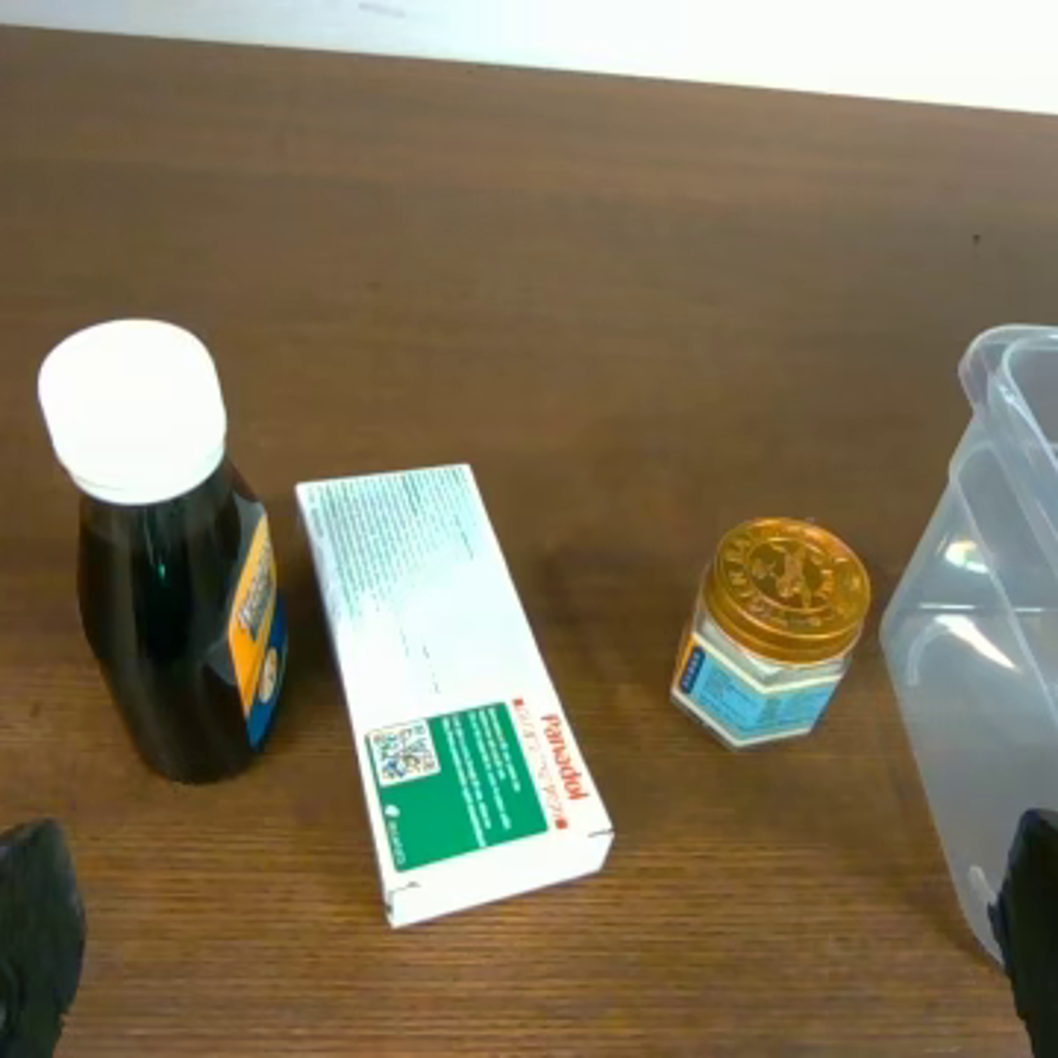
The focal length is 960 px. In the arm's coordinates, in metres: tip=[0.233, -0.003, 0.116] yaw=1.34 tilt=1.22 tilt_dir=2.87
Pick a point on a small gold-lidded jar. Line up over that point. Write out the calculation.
Small gold-lidded jar: at (777, 618)
Going straight down, the gripper lands: below the image
Gap right in the image ≈ 0.064 m
Gap up in the image ≈ 0.100 m
Image right, in the arm's axes = (cos(yaw), sin(yaw)) = (cos(1.34), sin(1.34)) = (0.229, 0.973)
Image up, in the arm's axes = (-sin(yaw), cos(yaw)) = (-0.973, 0.229)
Move = gap right × image right + gap up × image up = 0.064 × (0.229, 0.973) + 0.100 × (-0.973, 0.229) = (-0.083, 0.085) m
Target = tip + move = (0.233, -0.003) + (-0.083, 0.085) = (0.150, 0.082) m
Distance to move = √((-0.083)² + 0.085²) = 0.119 m
Lined up to begin with (within 0.02 m)? 0.119 ≥ 0.02, so no
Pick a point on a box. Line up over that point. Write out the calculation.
Box: at (492, 824)
Going straight down, the gripper lands: below the image
Gap right in the image ≈ -0.001 m
Gap up in the image ≈ 0.055 m
Image right, in the arm's axes = (cos(yaw), sin(yaw)) = (cos(1.34), sin(1.34)) = (0.229, 0.973)
Image up, in the arm's axes = (-sin(yaw), cos(yaw)) = (-0.973, 0.229)
Move = gap right × image right + gap up × image up = -0.001 × (0.229, 0.973) + 0.055 × (-0.973, 0.229) = (-0.054, 0.012) m
Target = tip + move = (0.233, -0.003) + (-0.054, 0.012) = (0.179, 0.009) m
Distance to move = √((-0.054)² + 0.012²) = 0.055 m
Lined up to begin with (within 0.02 m)? 0.055 ≥ 0.02, so no
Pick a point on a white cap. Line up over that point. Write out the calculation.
White cap: at (124, 380)
Going straight down, the gripper lands: below the image
Gap right in the image ≈ -0.074 m
Gap up in the image ≈ 0.096 m
Image right, in the arm's axes = (cos(yaw), sin(yaw)) = (cos(1.34), sin(1.34)) = (0.229, 0.973)
Image up, in the arm's axes = (-sin(yaw), cos(yaw)) = (-0.973, 0.229)
Move = gap right × image right + gap up × image up = -0.074 × (0.229, 0.973) + 0.096 × (-0.973, 0.229) = (-0.110, -0.050) m
Target = tip + move = (0.233, -0.003) + (-0.110, -0.050) = (0.123, -0.053) m
Distance to move = √((-0.110)² + (-0.050)²) = 0.121 m
Lined up to begin with (within 0.02 m)? 0.121 ≥ 0.02, so no
